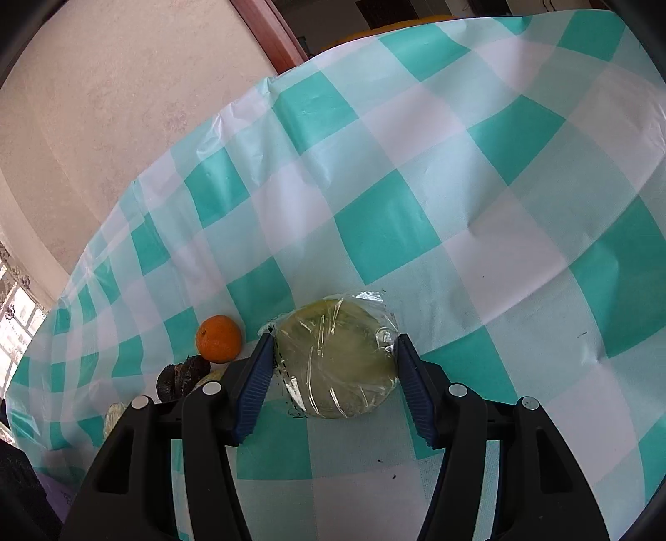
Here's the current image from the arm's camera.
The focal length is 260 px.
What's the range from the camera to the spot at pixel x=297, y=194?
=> Roughly 18.9 cm from the viewpoint.
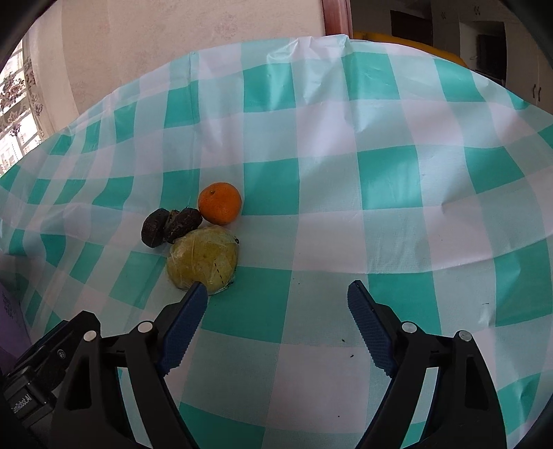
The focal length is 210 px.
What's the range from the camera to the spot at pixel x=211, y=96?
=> Roughly 20.1 cm from the viewpoint.
